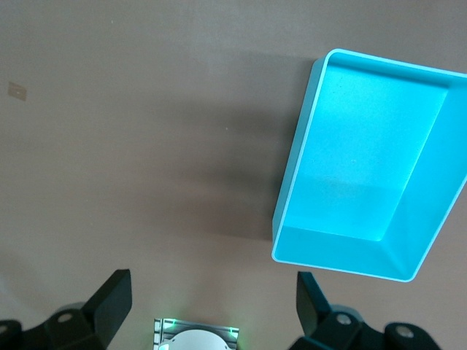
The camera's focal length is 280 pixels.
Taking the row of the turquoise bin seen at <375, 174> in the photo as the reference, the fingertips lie below it.
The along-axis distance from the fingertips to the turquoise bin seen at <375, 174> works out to 33.8 cm.
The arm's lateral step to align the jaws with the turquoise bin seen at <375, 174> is 26.3 cm to the right.
